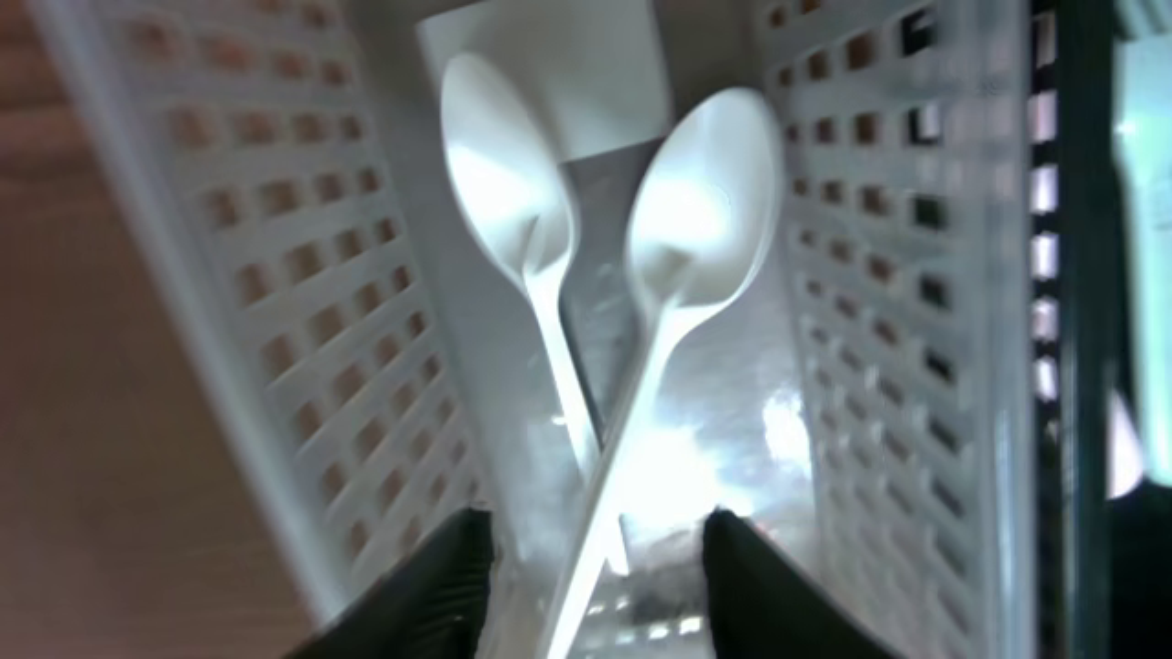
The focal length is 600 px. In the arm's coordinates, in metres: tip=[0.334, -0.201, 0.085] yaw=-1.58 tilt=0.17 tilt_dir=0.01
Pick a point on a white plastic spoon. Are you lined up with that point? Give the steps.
White plastic spoon: at (709, 191)
Where the gripper would land: (588, 354)
Gap right in the picture: about 0.032 m
Gap up in the picture: about 0.051 m
Picture right, in the arm's axes = (cos(yaw), sin(yaw)) = (cos(-1.58), sin(-1.58)) = (-0.009, -1.000)
Picture up, in the arm's axes = (-sin(yaw), cos(yaw)) = (1.000, -0.009)
Move = gap right * picture right + gap up * picture up = 0.032 * (-0.009, -1.000) + 0.051 * (1.000, -0.009) = (0.051, -0.032) m
New position = tip + move = (0.334, -0.201) + (0.051, -0.032) = (0.385, -0.233) m
Distance to move = sqrt(0.051^2 + (-0.032)^2) = 0.060 m
Lined up (within 0.02 m)? 0.060 >= 0.02, so no
